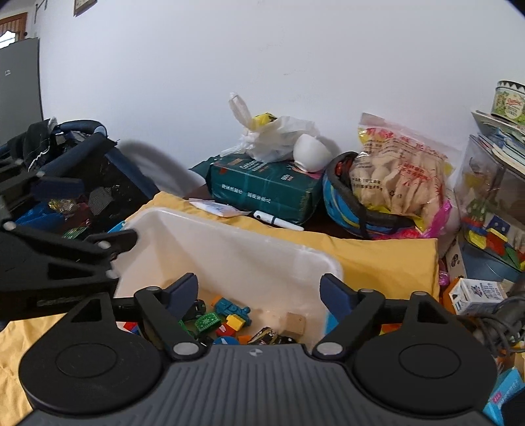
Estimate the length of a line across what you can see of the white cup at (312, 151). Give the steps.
True size ≈ 8.0 cm
Edge pixels: (298, 168), (321, 141)
Size in pixels = √((321 − 298)² + (168 − 141)²) = 35 px
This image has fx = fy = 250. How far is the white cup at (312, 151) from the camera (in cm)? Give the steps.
Depth = focal length × true size / size in pixels = 250 × 8.0 / 35 = 57.1 cm
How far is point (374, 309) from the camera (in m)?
0.07
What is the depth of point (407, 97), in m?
0.43
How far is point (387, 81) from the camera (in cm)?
43.7
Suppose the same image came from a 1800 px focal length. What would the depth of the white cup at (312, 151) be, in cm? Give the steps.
Depth = focal length × true size / size in pixels = 1800 × 8.0 / 35 = 411.4 cm
